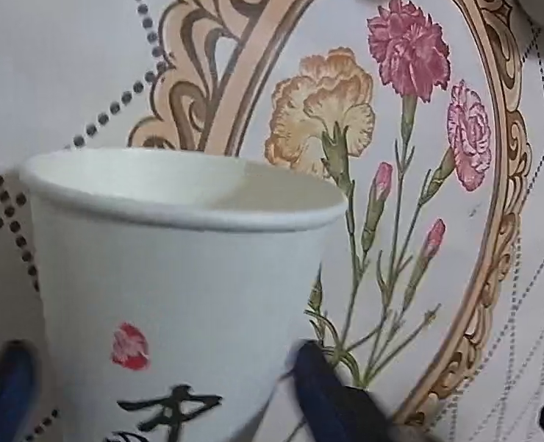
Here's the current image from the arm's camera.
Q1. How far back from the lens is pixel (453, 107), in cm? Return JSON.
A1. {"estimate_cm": 18.9}

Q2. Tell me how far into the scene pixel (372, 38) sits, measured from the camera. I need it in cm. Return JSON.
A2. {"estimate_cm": 16.2}

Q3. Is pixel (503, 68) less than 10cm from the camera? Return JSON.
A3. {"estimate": false}

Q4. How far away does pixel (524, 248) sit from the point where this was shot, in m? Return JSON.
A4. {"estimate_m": 0.237}

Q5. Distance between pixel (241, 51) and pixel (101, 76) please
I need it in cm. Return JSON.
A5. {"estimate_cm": 4.5}

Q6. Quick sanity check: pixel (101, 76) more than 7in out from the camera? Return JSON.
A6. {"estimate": false}

